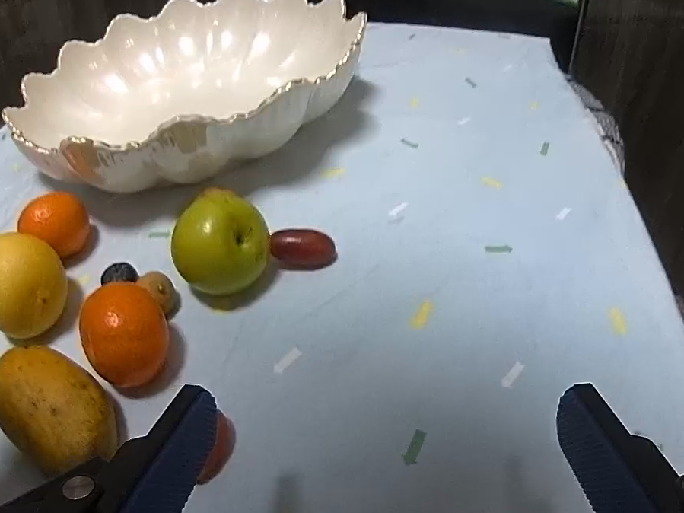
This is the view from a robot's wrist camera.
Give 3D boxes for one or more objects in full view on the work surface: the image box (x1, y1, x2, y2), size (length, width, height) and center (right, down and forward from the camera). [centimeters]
orange fruit: [78, 282, 169, 387], [3.6, 3.6, 3.9], [-9.0, 3.9, 18.4] cm
green apple: [170, 187, 269, 296], [4.0, 3.6, 4.3], [-5.5, 0.0, 21.5] cm

